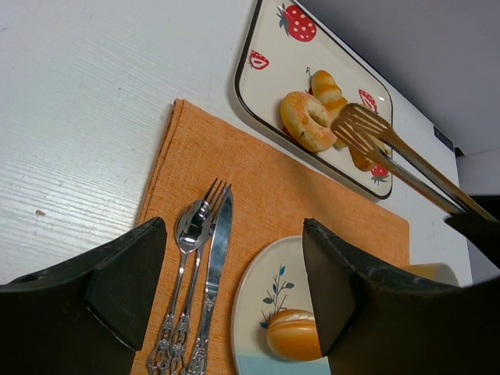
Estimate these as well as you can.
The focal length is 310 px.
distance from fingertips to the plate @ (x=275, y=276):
0.229 meters
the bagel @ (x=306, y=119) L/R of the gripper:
right
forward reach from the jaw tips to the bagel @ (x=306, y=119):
0.257 meters
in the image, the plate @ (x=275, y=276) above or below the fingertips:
below
